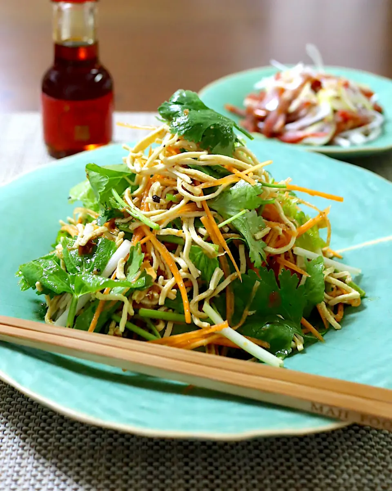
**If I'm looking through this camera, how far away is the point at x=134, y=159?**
15.2 inches

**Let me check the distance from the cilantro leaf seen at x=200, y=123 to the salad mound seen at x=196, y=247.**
2.2 inches

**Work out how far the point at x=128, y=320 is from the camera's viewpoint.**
14.1 inches

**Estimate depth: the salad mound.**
14.1 inches

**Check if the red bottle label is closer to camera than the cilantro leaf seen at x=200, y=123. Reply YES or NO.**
NO

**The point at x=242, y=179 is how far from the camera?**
14.4 inches

